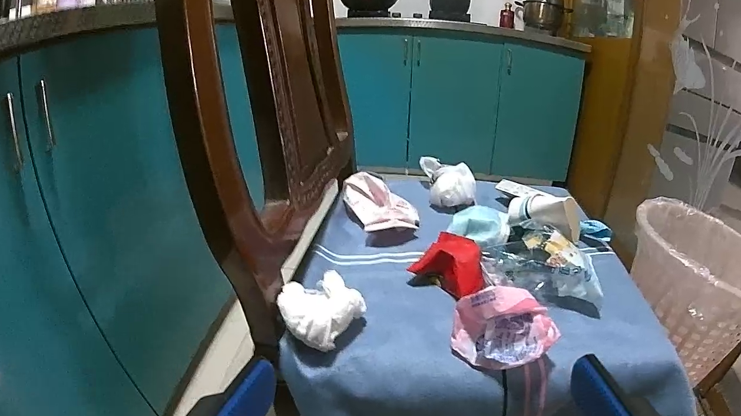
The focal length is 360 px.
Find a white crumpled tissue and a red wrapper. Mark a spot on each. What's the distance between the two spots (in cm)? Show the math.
White crumpled tissue: pixel (321, 315), depth ≈ 28.0 cm
Red wrapper: pixel (450, 262), depth ≈ 36.6 cm
Offset in the image plane ≈ 11.8 cm
Depth offset = 36.6 - 28.0 = 8.6 cm
Straight-line distance = √(offset in the image plane² + depth offset²) = √(11.8² + 8.6²) = 14.6 cm
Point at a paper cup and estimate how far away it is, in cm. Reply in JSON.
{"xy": [545, 212], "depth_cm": 41.7}
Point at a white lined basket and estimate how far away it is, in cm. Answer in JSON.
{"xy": [704, 285], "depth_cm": 33.4}
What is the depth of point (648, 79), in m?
1.000
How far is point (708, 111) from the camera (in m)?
0.712
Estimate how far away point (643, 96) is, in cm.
105.0
